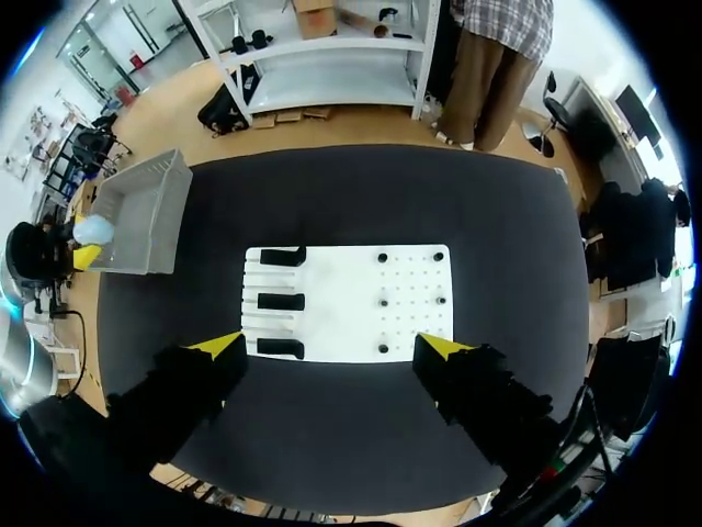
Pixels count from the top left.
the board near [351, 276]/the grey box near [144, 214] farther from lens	The grey box
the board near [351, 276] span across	15.7 centimetres
